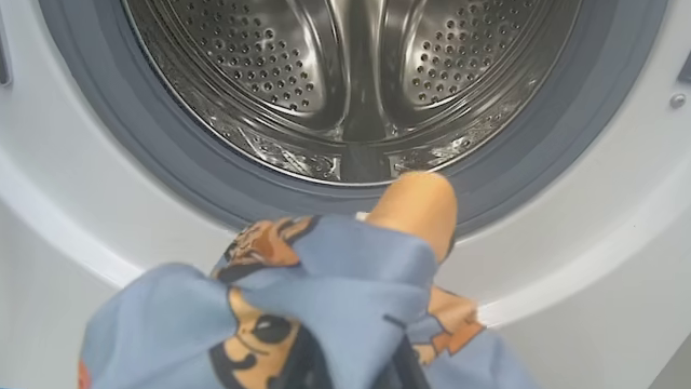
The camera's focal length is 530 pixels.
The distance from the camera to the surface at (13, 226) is 13 inches.
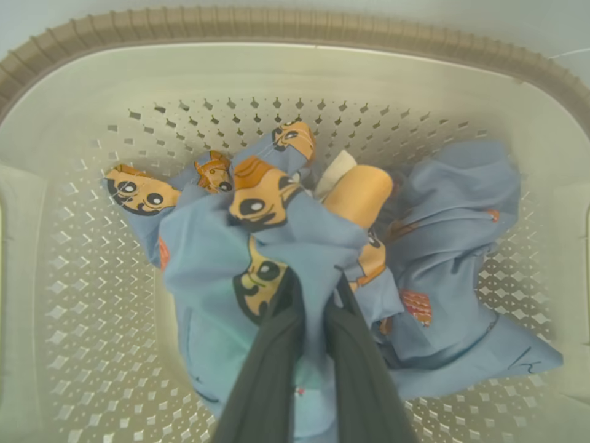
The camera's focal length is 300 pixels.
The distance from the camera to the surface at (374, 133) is 7 inches.
